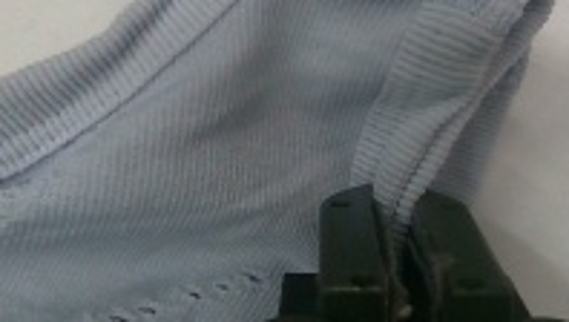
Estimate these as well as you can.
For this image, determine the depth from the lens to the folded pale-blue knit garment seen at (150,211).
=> 0.108 m
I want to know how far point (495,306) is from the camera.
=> 0.070 m
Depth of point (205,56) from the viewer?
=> 0.110 m
